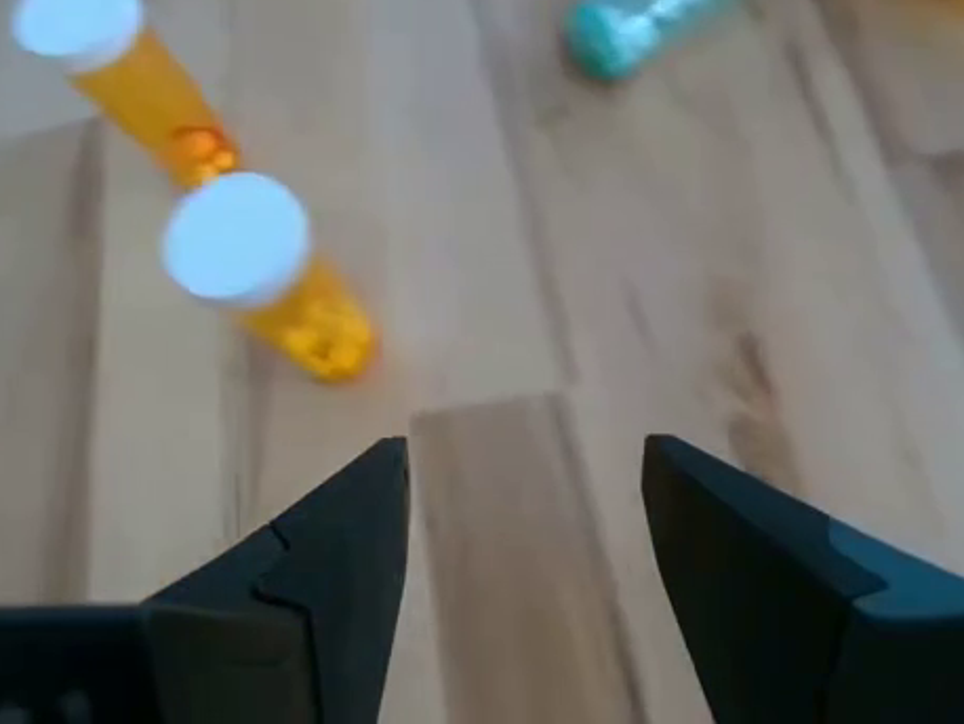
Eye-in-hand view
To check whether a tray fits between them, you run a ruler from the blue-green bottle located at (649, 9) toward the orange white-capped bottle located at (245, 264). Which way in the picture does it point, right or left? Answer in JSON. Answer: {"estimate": "left"}
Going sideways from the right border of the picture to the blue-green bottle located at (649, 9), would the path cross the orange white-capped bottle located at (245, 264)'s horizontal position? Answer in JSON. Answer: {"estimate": "no"}
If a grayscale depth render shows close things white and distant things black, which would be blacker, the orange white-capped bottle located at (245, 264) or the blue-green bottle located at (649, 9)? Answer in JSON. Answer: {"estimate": "the blue-green bottle"}
